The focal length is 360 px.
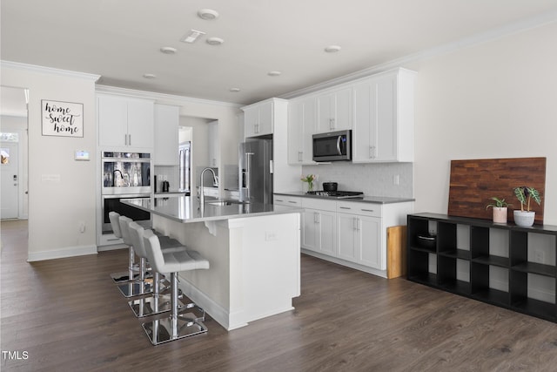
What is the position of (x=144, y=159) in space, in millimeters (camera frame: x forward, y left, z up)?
(5824, 2173, 425)

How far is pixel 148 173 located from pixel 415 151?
4090 mm

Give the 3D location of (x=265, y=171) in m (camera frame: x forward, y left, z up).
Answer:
(6.07, 0.23, 0.25)

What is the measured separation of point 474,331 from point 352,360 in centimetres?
111

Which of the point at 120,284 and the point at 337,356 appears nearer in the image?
the point at 337,356

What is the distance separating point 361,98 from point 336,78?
932 mm

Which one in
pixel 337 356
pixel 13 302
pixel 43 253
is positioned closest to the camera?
pixel 337 356

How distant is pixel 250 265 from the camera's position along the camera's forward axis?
294 cm

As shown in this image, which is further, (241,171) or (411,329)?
(241,171)

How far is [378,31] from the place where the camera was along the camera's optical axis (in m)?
3.67

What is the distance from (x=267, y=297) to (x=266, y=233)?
0.55 meters

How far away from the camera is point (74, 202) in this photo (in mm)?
5219

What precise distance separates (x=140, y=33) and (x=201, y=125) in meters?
4.18

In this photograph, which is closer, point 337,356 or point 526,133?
point 337,356

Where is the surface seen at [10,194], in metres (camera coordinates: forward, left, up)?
(9.34, 6.98, -0.23)

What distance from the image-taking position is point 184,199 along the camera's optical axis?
4.17m

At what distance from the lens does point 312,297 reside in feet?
11.5

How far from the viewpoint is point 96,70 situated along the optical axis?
499cm

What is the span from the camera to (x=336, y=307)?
3.23 m

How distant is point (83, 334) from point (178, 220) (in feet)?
3.88

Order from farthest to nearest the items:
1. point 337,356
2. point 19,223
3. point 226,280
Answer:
point 19,223, point 226,280, point 337,356

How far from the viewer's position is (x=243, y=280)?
289 cm

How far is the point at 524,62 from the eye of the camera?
348 centimetres
